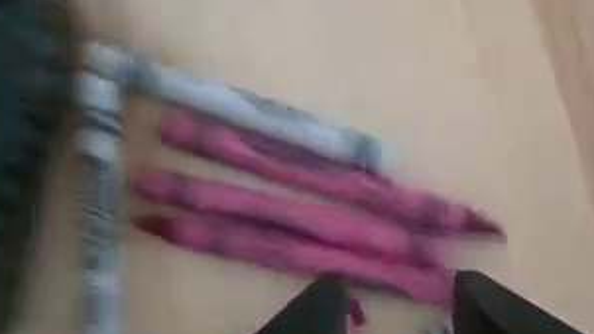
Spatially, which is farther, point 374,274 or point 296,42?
point 296,42

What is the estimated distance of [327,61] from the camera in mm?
174

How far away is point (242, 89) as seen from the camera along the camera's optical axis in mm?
173

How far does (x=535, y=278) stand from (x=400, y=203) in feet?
0.133

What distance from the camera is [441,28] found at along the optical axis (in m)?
0.174

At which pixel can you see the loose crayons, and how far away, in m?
(288,207), 0.160 m

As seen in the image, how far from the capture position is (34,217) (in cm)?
16.7

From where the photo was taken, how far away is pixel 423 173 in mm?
167

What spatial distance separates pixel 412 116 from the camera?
0.170 meters

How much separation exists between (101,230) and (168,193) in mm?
19

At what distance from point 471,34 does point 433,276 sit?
67mm

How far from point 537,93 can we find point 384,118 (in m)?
0.043

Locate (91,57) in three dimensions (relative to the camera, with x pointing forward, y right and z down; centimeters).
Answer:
(17.3, -5.4, -2.9)

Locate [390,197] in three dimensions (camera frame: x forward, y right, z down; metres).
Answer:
(0.161, 0.024, 0.008)

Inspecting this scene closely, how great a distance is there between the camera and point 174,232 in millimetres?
163

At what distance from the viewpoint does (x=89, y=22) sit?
180 mm
